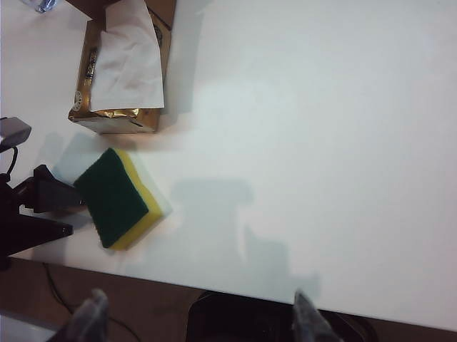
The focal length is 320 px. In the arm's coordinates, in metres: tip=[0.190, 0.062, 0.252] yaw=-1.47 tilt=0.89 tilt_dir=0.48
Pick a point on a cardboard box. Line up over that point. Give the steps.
Cardboard box: pixel (121, 120)
Spot straight below the gripper: (328, 271)
Error right in the picture ~ -0.216 m
Error up in the picture ~ 0.161 m
Picture right, in the arm's axes = (cos(yaw), sin(yaw)) = (cos(-1.47), sin(-1.47)) = (0.101, -0.995)
Picture up, in the arm's axes = (-sin(yaw), cos(yaw)) = (0.995, 0.101)
Move = error right * picture right + error up * picture up = -0.216 * (0.101, -0.995) + 0.161 * (0.995, 0.101) = (0.138, 0.231) m
New position = tip + move = (0.190, 0.062) + (0.138, 0.231) = (0.328, 0.293) m
Distance to move = sqrt(0.138**2 + 0.231**2) = 0.269 m
Lined up to begin with (within 0.02 m)? 0.269 >= 0.02, so no
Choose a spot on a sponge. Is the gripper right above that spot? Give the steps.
Sponge: pixel (123, 206)
Spot straight below the gripper: (328, 271)
Error right in the picture ~ -0.220 m
Error up in the picture ~ 0.062 m
Picture right, in the arm's axes = (cos(yaw), sin(yaw)) = (cos(-1.47), sin(-1.47)) = (0.101, -0.995)
Picture up, in the arm's axes = (-sin(yaw), cos(yaw)) = (0.995, 0.101)
Move = error right * picture right + error up * picture up = -0.220 * (0.101, -0.995) + 0.062 * (0.995, 0.101) = (0.039, 0.225) m
New position = tip + move = (0.190, 0.062) + (0.039, 0.225) = (0.229, 0.287) m
Distance to move = sqrt(0.039**2 + 0.225**2) = 0.228 m
Lined up (within 0.02 m)? 0.228 >= 0.02, so no
